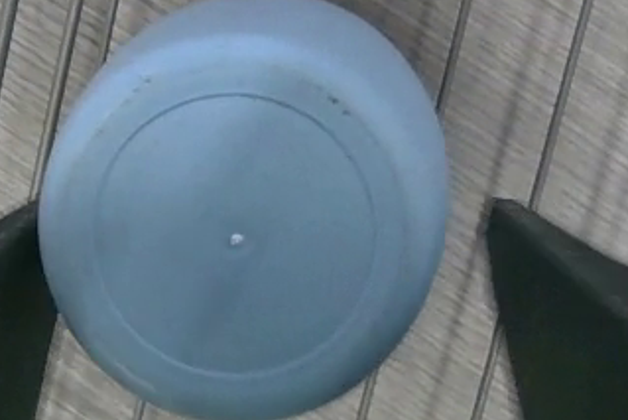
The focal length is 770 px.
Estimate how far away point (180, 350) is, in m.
0.100
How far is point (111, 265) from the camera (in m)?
0.100
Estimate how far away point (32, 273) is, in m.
0.127
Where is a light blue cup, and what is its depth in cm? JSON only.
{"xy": [245, 202], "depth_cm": 9.8}
